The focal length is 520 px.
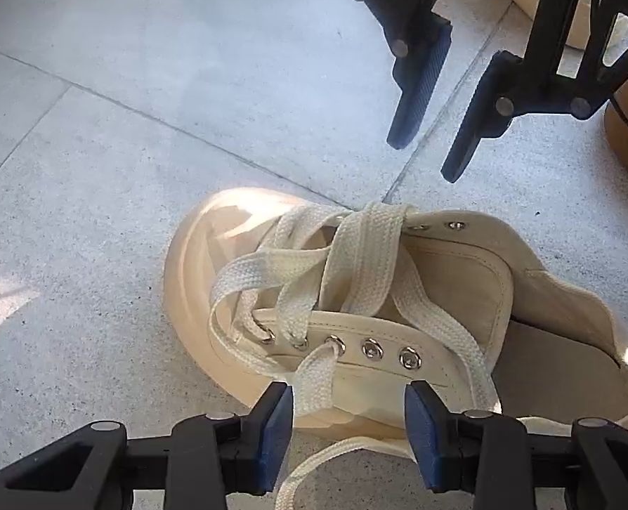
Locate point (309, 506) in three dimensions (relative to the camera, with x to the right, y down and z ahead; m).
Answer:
(-0.004, 0.129, 0.248)

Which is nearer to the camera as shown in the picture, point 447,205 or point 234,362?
point 234,362

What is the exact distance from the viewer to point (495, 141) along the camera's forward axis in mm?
336

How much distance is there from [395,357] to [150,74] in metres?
0.32

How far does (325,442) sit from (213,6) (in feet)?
1.23

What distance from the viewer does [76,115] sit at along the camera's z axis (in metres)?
0.39

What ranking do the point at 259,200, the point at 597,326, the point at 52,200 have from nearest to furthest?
the point at 597,326 → the point at 259,200 → the point at 52,200

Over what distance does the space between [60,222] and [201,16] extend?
219 mm

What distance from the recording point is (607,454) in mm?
85

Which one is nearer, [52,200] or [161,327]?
[161,327]

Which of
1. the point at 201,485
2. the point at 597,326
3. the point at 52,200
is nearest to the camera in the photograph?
the point at 201,485

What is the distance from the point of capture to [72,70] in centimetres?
41.5

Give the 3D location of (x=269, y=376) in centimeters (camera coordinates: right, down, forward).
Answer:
(-2.1, 5.5, 23.3)

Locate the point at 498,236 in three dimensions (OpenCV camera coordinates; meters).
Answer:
(0.077, -0.008, 0.210)

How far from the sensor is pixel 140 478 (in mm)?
102

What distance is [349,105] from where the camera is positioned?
0.36 meters

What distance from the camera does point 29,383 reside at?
0.959 ft

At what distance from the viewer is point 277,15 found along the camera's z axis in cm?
41.4

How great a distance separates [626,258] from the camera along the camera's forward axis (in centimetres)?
29.0

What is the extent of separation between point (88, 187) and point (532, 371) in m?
0.31

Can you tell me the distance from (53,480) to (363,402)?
0.15 meters

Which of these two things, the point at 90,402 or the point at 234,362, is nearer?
the point at 234,362

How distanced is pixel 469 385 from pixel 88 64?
41.1cm
